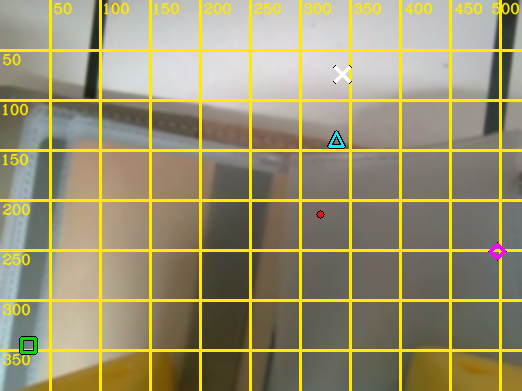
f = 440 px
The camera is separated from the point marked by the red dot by 9.1 cm.
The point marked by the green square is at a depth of 10.8 cm.
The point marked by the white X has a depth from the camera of 10.0 cm.
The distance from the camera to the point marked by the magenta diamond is 8.4 cm.
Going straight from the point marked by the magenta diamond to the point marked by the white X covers 5.0 cm.
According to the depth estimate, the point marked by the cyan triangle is 9.9 cm from the camera.
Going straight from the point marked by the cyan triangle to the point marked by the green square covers 8.9 cm.
